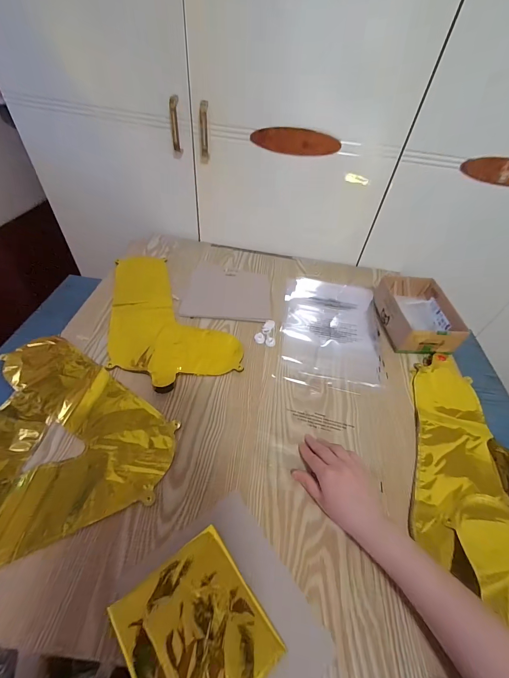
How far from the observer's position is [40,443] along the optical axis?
0.42 meters

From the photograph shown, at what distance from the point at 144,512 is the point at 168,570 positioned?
0.07 meters

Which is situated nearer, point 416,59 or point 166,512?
point 166,512

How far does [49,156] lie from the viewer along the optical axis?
830 mm

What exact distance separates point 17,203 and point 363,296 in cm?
126.9

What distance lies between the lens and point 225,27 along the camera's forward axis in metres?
0.54

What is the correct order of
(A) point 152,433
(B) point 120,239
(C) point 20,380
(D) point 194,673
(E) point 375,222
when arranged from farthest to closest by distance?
(B) point 120,239 → (E) point 375,222 → (C) point 20,380 → (A) point 152,433 → (D) point 194,673

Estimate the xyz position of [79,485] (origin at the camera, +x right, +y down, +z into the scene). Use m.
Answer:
(-0.237, 0.199, 0.386)

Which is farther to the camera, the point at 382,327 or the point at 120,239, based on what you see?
the point at 120,239

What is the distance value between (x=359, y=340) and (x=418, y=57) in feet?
1.76

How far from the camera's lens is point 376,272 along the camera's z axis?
81.9 centimetres

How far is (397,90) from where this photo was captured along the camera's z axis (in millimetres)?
563

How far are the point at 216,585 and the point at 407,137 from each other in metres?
0.86

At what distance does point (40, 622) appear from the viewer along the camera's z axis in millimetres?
299

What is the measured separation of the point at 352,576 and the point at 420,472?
0.587 ft

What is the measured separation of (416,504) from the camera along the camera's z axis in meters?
0.40

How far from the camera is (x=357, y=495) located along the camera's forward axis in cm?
36.4

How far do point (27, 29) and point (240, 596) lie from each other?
121.8cm

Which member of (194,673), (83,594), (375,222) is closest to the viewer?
(194,673)

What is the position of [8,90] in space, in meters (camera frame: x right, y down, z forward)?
(-0.600, -0.606, 0.695)

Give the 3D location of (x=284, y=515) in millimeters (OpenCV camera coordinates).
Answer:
(41, 239, 385)

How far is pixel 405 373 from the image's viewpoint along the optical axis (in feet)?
1.87

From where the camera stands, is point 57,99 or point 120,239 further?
point 120,239
